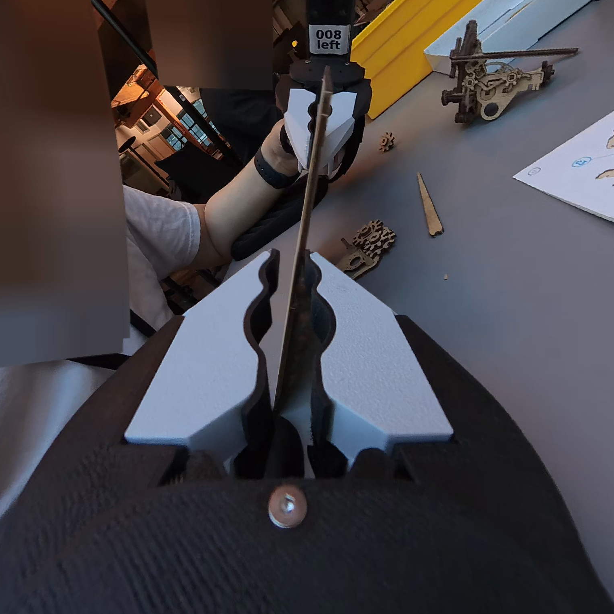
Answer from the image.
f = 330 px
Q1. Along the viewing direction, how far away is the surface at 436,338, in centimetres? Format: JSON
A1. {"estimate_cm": 17.1}

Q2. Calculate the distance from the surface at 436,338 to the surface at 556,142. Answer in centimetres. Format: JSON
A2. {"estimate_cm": 15.3}

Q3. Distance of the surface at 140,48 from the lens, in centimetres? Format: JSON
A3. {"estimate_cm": 141.4}

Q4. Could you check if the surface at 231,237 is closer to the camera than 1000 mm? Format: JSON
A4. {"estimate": true}

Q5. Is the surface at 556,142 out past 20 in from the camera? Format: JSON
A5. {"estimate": false}

